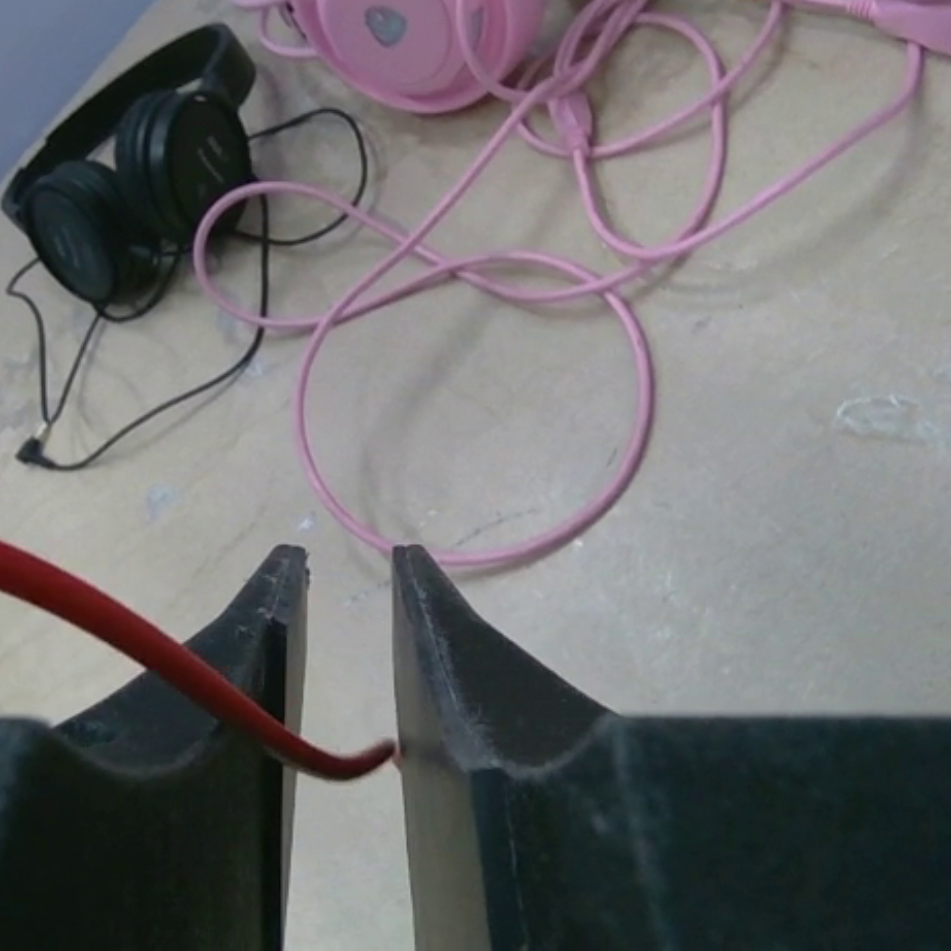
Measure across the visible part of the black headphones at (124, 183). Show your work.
Real size ≈ 14.6 cm
Opposite edges: (45, 266), (247, 56)
Apparent size = √((247 − 45)² + (266 − 56)²) = 291 px
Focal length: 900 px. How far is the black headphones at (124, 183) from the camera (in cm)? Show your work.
Distance = focal length × real size / apparent size = 900 × 14.6 / 291 = 45.2 cm
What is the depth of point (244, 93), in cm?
44.4
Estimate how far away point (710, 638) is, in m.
0.249
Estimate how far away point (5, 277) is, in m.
0.551
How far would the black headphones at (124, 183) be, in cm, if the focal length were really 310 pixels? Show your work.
Distance = focal length × real size / apparent size = 310 × 14.6 / 291 = 15.6 cm
